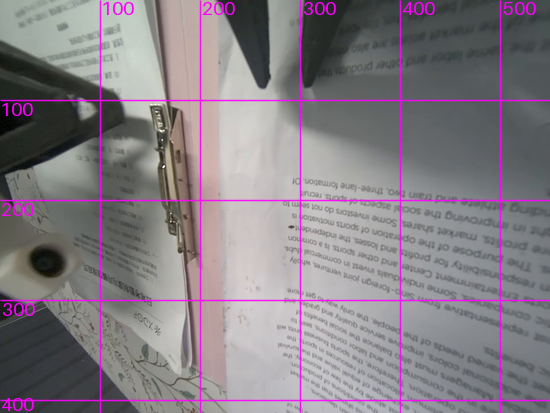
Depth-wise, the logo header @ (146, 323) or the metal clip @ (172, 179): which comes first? When the logo header @ (146, 323) and the metal clip @ (172, 179) are compared by distance to the camera, the closer is the metal clip.
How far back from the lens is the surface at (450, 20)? The surface at (450, 20) is at a depth of 68 mm.
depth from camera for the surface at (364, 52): The photo places the surface at (364, 52) at a depth of 83 mm.
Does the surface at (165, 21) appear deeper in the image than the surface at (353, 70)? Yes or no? Yes.
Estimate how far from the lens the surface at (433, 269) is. The camera sees the surface at (433, 269) at a depth of 86 mm.
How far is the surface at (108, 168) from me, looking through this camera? The surface at (108, 168) has a depth from the camera of 203 mm.
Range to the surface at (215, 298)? The surface at (215, 298) has a depth from the camera of 168 mm.
